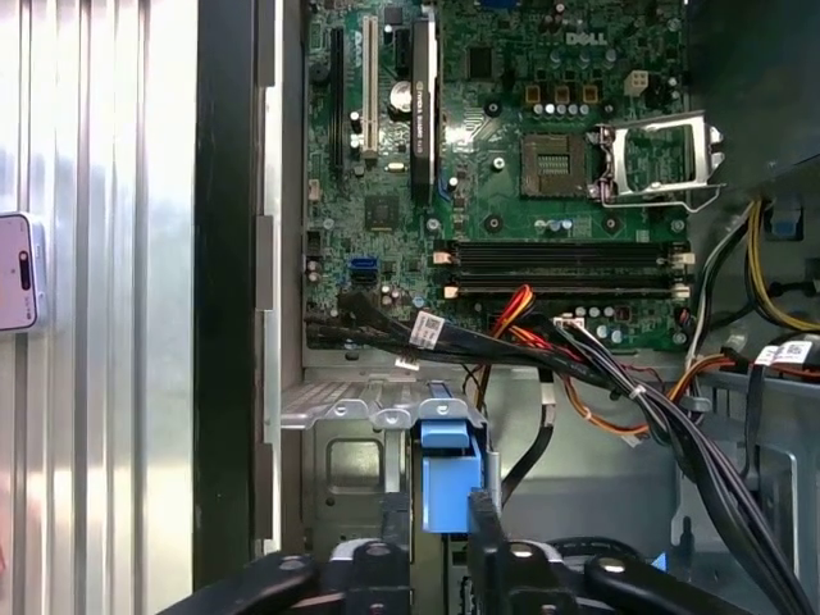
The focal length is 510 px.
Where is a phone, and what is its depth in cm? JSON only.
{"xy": [23, 313], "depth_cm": 32.5}
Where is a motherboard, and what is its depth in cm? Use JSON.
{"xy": [463, 115], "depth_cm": 32.5}
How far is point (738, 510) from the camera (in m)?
0.220
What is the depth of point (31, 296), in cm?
32.5
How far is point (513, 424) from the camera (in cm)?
33.6
